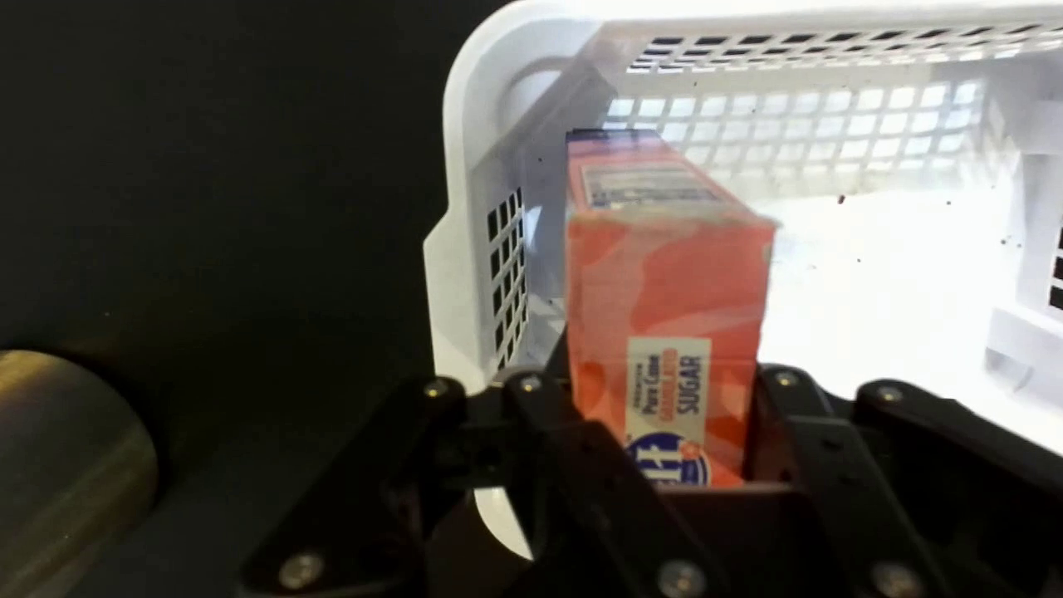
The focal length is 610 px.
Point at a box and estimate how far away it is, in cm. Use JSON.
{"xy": [666, 243], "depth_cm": 11.8}
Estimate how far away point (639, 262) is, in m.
0.120
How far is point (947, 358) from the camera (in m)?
0.319
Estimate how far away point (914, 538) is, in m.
0.076
